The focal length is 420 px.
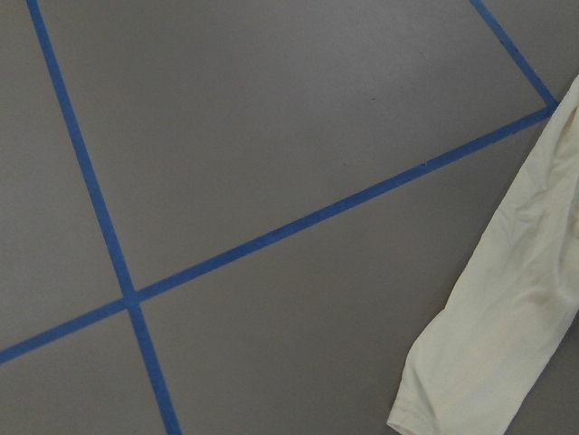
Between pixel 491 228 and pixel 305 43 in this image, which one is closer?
pixel 491 228

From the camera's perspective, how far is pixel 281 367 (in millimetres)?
322

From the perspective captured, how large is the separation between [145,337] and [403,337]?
7.98 inches

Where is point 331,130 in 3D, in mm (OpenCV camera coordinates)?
(38, -81, 381)

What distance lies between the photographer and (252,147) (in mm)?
378

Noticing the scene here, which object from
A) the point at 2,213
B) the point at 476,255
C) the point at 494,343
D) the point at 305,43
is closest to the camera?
the point at 494,343

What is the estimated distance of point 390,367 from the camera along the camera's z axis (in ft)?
1.050

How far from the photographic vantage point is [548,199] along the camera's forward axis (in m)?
0.346

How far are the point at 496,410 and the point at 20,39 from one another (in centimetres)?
54.1

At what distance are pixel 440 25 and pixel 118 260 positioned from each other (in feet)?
1.217

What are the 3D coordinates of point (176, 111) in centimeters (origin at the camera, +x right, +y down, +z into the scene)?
(-10.5, -10.1, 39.1)

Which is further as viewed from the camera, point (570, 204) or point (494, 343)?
point (570, 204)

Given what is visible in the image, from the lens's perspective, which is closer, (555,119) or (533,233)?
(533,233)

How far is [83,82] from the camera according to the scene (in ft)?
1.321

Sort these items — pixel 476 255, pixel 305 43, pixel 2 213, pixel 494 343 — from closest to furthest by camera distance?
pixel 494 343 → pixel 476 255 → pixel 2 213 → pixel 305 43

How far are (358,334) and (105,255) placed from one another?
21.8cm

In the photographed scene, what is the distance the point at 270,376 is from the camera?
320 mm

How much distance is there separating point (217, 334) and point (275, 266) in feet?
0.230

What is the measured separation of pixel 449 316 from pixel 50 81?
418 millimetres

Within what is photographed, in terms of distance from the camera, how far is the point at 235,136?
1.251 feet

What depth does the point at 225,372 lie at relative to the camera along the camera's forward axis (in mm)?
322

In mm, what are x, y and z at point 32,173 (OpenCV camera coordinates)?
(-231, -41, 376)

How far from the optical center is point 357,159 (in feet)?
1.218
